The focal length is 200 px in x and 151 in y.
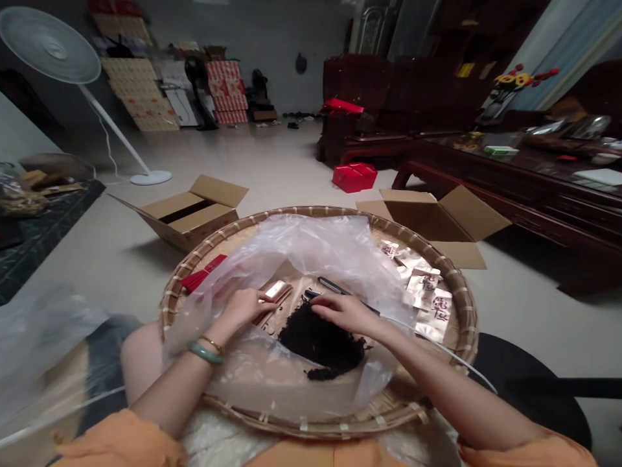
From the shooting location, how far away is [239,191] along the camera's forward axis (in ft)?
3.27

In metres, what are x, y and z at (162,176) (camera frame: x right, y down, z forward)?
(-1.455, -0.744, 1.925)

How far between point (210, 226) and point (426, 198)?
47.81 inches

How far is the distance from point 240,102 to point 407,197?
4.60m

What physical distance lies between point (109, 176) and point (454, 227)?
2.80 meters

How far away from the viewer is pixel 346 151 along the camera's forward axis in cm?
179.1

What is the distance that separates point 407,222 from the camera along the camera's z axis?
3.862ft

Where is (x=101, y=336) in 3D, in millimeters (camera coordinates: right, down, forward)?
(-605, 392, 560)

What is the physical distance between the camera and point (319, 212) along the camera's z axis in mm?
733

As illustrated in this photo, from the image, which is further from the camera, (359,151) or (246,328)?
(359,151)

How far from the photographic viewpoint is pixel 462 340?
386 millimetres

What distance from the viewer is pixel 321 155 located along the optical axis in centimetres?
236.9

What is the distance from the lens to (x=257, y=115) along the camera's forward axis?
4187mm

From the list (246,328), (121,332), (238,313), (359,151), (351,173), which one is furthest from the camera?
(359,151)

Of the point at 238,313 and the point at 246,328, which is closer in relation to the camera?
the point at 238,313

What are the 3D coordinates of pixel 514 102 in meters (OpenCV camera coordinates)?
(2.195, -1.870, 2.251)

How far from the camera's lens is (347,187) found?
1732mm

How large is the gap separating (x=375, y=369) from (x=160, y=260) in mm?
1215

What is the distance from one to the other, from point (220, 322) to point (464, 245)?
3.175 ft

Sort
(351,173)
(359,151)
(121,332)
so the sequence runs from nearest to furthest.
(121,332), (351,173), (359,151)

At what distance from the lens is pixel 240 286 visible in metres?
0.45

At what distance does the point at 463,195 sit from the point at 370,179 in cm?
85.3
